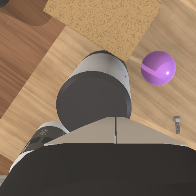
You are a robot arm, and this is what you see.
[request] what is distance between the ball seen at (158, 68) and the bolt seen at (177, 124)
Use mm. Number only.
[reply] 104
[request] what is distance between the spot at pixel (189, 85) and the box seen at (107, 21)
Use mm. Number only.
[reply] 152
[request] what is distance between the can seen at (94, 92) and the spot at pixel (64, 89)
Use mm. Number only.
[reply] 26
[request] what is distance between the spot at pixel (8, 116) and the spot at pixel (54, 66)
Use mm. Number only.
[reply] 106
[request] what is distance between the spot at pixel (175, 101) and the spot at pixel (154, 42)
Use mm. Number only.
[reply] 87
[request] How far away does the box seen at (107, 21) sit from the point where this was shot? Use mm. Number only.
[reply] 225
